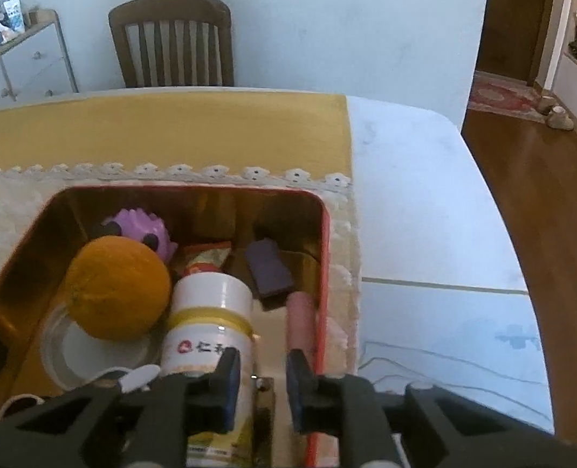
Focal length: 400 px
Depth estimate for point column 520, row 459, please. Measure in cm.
~5.1 centimetres
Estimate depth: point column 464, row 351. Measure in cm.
~22.6 centimetres
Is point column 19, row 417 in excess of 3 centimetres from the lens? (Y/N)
Y
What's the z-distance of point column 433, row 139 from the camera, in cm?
~39.9 centimetres
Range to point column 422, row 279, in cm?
~26.7 centimetres
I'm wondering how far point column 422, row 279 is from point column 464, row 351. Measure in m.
~0.061 metres
